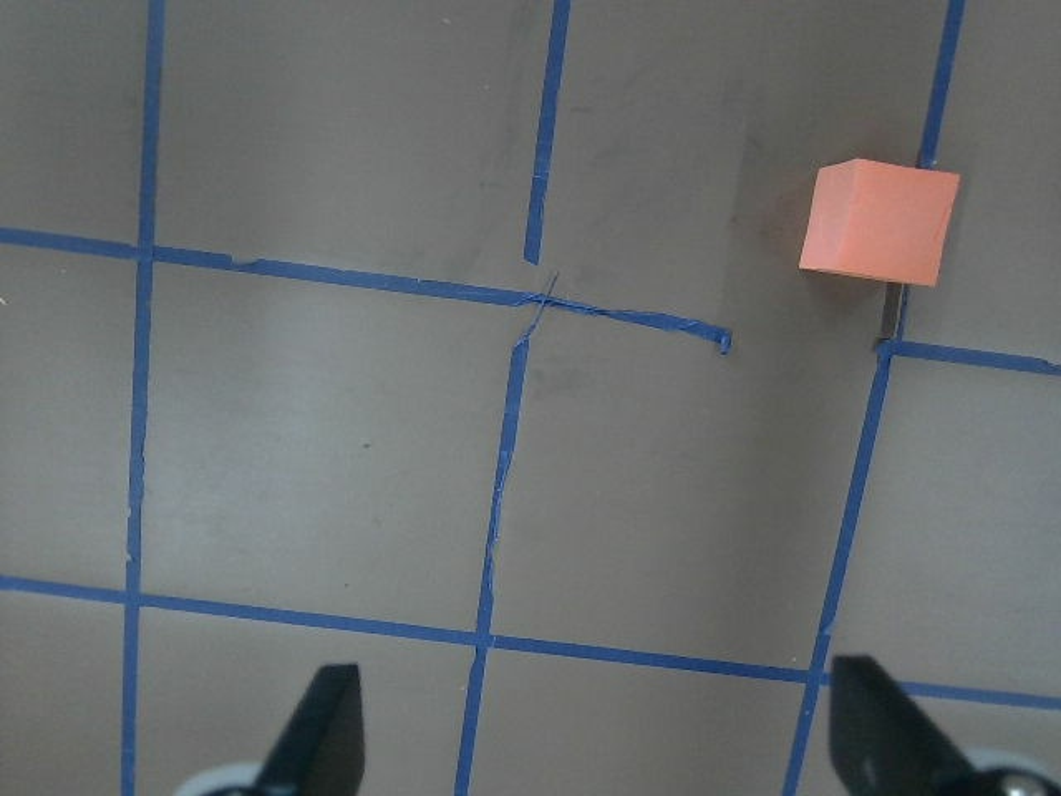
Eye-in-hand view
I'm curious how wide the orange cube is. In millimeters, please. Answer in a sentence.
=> From the image, the width of the orange cube is estimated at 77 mm.
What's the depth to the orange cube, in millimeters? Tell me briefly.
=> The camera depth at the orange cube is 428 mm.
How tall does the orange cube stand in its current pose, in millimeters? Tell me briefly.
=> The orange cube stands 58 mm high.
